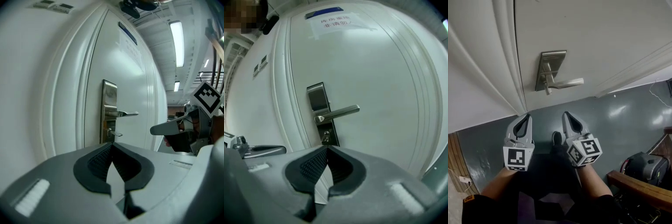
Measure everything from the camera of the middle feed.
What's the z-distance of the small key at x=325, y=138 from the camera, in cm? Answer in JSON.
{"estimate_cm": 24.6}
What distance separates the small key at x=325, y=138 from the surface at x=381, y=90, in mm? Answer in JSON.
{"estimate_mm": 285}
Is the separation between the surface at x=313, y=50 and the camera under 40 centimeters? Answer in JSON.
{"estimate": true}
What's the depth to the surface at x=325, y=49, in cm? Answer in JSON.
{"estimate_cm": 21.9}
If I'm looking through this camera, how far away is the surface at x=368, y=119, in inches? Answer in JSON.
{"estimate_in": 9.4}
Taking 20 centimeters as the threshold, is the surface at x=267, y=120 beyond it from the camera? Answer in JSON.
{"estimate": true}
